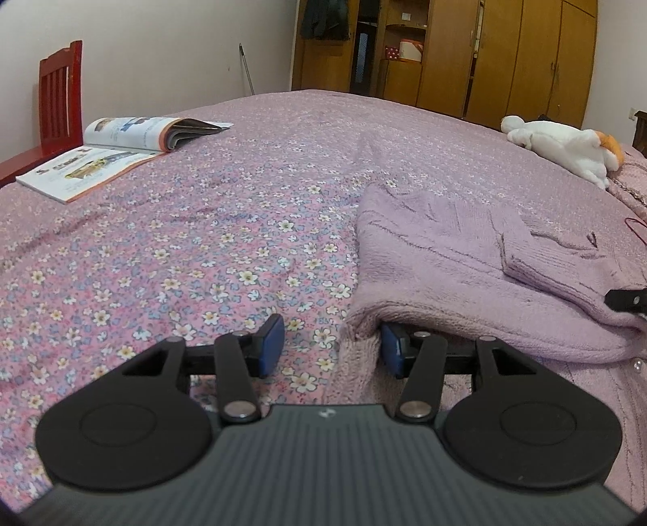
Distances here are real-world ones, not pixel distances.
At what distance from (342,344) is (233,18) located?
8.478ft

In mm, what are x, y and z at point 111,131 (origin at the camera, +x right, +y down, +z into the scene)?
(-362, -200, 378)

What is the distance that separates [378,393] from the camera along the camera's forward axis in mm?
119

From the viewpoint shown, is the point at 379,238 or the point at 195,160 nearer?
the point at 379,238

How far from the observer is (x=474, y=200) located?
0.337 m

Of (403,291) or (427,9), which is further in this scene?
(427,9)

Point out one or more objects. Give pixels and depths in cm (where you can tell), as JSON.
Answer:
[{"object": "open magazine", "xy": [121, 149], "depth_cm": 37.3}, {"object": "cardigan", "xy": [445, 259], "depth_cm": 19.0}, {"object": "red chair", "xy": [56, 96]}, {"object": "white plush toy", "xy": [566, 146], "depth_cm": 75.6}]

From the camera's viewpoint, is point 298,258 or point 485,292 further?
point 298,258

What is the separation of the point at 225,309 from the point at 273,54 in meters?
3.077

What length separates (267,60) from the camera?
94.90 inches

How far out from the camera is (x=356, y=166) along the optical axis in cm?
36.2

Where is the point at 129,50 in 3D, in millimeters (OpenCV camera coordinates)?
(-1097, -1108, 1106)

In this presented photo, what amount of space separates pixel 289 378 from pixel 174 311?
75 mm

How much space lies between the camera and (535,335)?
0.133m

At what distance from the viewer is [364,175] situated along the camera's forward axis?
330 mm

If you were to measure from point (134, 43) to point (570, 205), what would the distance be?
1998 millimetres

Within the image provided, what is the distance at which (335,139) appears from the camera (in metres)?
0.467

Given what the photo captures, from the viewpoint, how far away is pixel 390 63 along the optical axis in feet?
7.694
